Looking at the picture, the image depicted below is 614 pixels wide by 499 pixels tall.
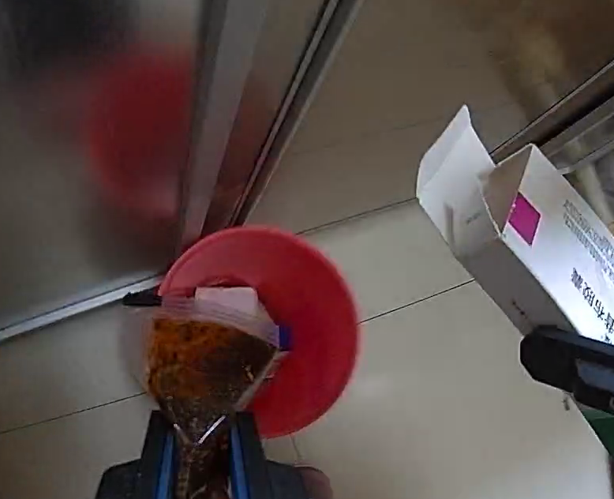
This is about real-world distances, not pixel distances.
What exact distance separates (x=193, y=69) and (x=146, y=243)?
0.900 ft

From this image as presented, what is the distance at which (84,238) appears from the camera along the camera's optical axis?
357mm

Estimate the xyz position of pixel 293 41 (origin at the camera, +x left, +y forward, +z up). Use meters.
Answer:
(0.002, 0.217, 0.099)

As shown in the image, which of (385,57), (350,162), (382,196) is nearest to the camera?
(385,57)

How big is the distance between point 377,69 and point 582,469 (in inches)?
37.78

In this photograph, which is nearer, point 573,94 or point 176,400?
point 176,400

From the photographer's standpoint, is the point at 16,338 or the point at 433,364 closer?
the point at 16,338

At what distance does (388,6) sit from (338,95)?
9.1cm

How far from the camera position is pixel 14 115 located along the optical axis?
16.9 centimetres

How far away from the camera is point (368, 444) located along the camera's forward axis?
69.6cm

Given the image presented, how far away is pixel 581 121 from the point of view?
0.581 m

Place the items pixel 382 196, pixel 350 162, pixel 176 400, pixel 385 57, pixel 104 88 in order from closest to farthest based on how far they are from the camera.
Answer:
pixel 176 400, pixel 104 88, pixel 385 57, pixel 350 162, pixel 382 196

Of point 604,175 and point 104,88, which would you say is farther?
point 604,175

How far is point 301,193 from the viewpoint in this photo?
20.20 inches

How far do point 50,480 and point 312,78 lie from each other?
0.588 m

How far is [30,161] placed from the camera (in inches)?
8.29

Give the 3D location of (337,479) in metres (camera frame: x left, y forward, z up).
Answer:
(-0.058, 0.666, -0.339)

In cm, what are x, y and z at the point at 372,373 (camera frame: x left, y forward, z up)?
(-10.5, 72.8, -18.7)

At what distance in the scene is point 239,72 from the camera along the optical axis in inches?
8.63

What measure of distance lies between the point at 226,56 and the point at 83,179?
0.397 ft

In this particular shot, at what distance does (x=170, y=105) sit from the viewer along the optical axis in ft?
0.732

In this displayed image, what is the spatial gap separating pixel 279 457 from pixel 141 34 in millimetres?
615

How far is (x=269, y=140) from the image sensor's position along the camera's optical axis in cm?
33.3
